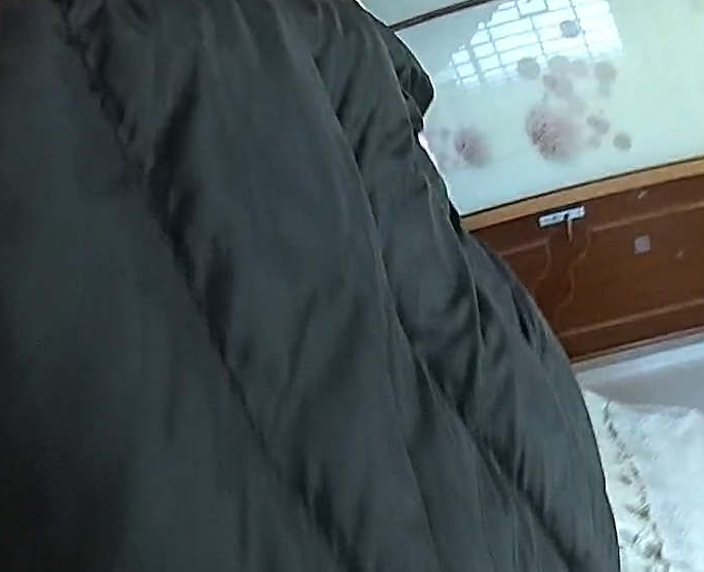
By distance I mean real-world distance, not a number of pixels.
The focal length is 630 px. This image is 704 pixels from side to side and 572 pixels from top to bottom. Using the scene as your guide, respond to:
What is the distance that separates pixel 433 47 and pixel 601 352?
6.185 feet

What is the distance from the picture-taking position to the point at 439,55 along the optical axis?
2.022 metres

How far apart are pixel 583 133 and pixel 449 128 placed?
1.535ft

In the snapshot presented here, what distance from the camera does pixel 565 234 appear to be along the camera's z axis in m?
2.916

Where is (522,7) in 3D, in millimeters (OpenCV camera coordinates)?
(571, -949, 1920)

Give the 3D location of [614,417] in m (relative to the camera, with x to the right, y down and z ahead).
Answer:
(0.908, 0.402, 2.015)

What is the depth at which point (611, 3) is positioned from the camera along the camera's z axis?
186.3 cm

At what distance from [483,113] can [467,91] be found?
3.52 inches

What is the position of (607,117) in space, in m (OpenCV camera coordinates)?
(0.881, -0.626, 2.040)

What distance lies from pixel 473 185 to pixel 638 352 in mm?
1532

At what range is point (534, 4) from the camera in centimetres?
190.9

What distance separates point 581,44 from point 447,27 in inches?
17.62

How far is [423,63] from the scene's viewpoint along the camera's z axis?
204.3 centimetres

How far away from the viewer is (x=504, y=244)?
2.970 meters

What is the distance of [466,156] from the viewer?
2.164 m

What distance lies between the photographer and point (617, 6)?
1.867 m

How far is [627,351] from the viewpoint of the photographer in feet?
10.223

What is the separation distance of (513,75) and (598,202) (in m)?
1.043
